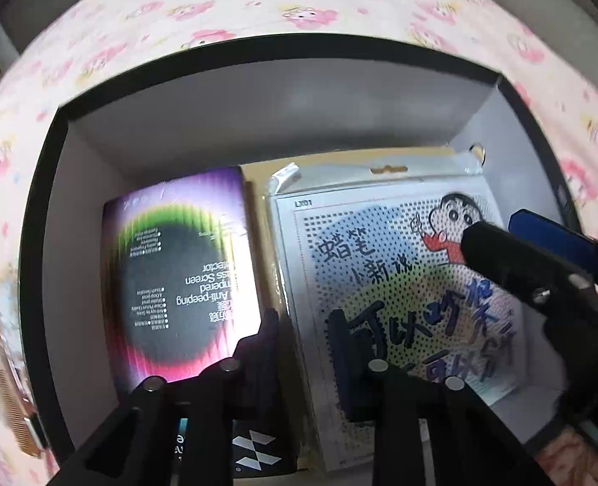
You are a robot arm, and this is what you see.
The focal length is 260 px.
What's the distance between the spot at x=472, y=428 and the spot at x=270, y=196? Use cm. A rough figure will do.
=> ~14cm
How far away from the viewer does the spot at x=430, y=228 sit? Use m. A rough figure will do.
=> ~0.14m
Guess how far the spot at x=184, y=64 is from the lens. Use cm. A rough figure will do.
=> ~10cm
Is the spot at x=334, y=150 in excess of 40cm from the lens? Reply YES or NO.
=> NO
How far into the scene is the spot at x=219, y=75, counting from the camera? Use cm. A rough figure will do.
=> ~11cm
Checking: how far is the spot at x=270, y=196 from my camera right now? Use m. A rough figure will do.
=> ~0.15m
